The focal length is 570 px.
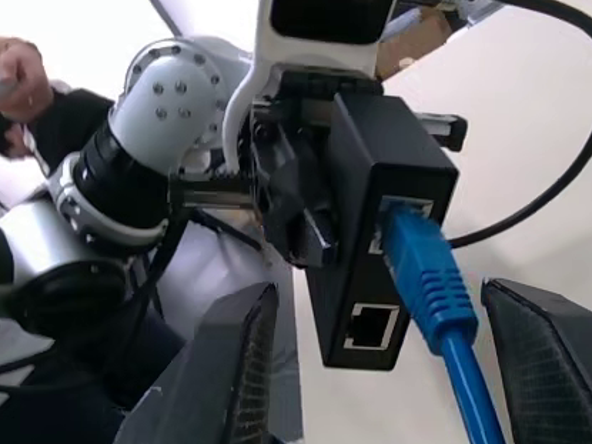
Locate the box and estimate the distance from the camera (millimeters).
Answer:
(380, 233), 134 millimeters

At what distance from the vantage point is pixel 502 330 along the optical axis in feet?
0.299

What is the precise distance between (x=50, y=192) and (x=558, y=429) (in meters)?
0.293

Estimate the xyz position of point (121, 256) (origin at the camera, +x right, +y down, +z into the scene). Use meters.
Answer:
(-0.095, 0.019, 0.311)

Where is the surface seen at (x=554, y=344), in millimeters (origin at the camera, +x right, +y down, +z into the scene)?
(33, 16, 69)

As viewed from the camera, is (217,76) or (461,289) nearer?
(461,289)

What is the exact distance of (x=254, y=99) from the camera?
0.659 ft

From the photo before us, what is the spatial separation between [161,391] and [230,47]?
0.242 metres

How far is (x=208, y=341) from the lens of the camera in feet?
0.240

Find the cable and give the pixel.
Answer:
[474,406]

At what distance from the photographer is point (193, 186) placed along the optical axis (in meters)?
0.201

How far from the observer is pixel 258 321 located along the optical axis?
0.275ft

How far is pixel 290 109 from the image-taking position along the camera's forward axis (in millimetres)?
182

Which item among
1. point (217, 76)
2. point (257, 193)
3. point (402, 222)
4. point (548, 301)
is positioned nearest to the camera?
point (548, 301)

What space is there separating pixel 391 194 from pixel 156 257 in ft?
0.737

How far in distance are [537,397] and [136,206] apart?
0.843 feet

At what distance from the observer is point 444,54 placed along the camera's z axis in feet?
2.074

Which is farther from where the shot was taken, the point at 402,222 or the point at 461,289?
the point at 402,222

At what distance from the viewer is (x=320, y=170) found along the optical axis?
160mm
